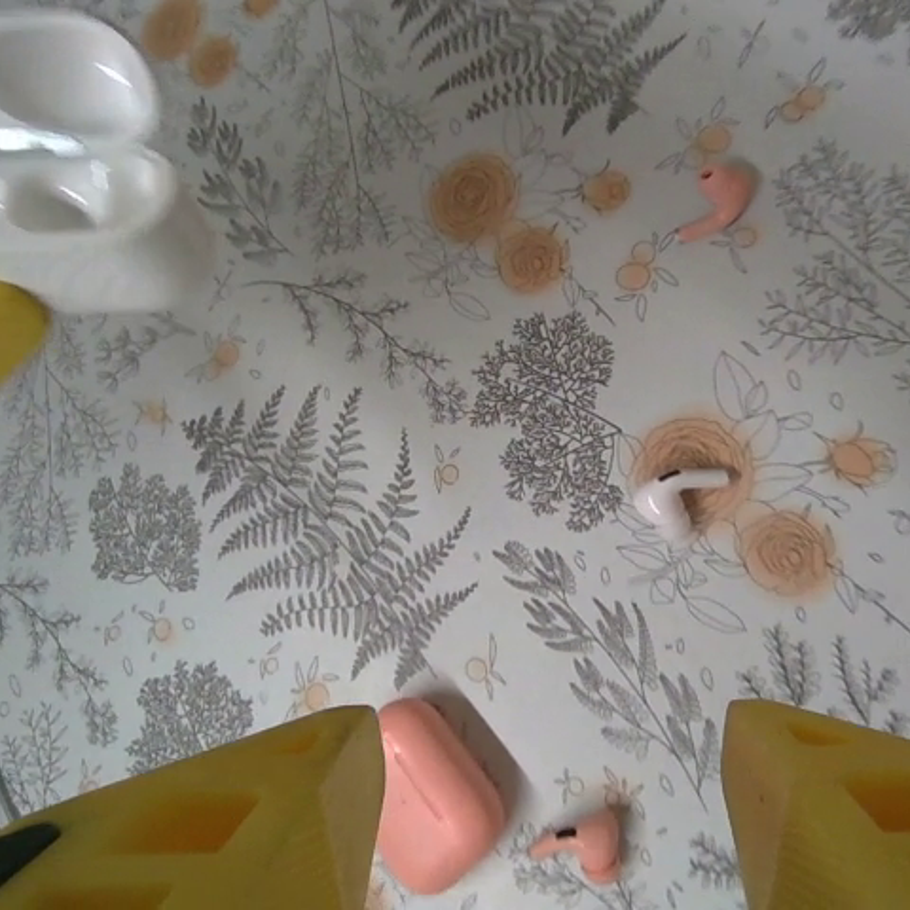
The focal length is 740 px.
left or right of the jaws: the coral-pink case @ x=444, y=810 left
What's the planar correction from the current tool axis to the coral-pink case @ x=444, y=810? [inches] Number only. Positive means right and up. [-1.3, -5.3]
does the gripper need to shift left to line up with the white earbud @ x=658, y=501 No.
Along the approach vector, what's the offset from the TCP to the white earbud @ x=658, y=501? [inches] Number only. 5.8
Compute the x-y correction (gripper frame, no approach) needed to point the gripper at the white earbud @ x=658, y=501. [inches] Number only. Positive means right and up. [1.5, -1.9]
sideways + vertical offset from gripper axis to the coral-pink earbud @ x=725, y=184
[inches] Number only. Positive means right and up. [2.5, 1.9]
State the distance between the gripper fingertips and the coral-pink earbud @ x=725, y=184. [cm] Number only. 22.3
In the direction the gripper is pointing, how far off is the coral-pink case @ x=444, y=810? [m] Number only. 0.100
